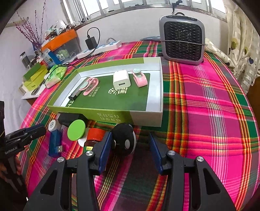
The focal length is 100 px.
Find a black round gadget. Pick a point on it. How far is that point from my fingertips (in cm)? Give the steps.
Where the fingertips would meet: pixel (130, 136), depth ≈ 12.9 cm
Black round gadget: pixel (124, 140), depth ≈ 10.8 cm
Forward = object depth − fingertip depth = 10.8 − 12.9 = -2.1 cm
Right of the fingertips ≈ -0.6 cm
Down from the fingertips ≈ -0.1 cm
Total distance = √(forward² + right² + down²) = √((-2.1)² + (-0.6)² + (-0.1)²) = 2.2 cm
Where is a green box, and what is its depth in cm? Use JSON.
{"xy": [113, 117], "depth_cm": 13.4}
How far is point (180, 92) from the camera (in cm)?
16.1
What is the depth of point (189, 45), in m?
0.17
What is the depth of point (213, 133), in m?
0.10
